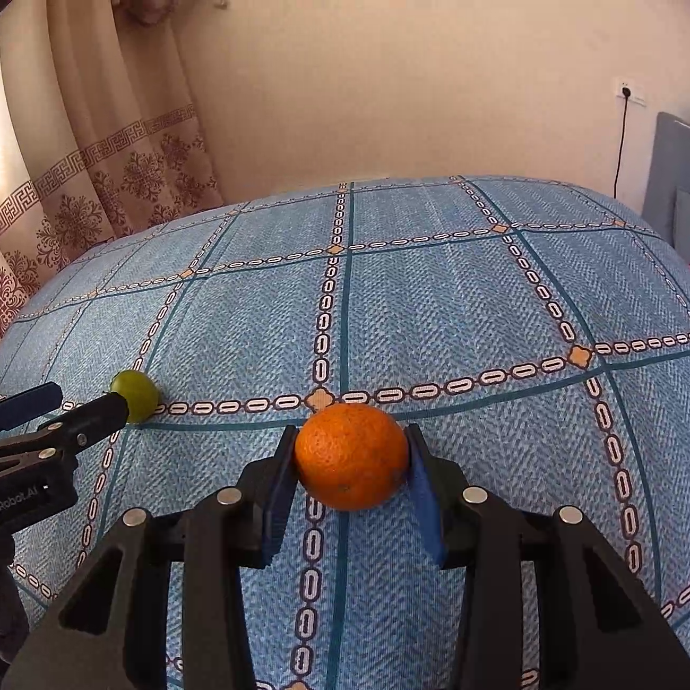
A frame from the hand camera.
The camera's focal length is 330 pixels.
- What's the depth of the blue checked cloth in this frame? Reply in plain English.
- Roughly 13.7 cm.
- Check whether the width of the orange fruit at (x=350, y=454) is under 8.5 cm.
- Yes
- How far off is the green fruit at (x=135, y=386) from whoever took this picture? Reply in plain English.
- 14.5 cm.
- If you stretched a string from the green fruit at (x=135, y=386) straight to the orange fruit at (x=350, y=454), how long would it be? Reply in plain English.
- My estimate is 12.5 cm.
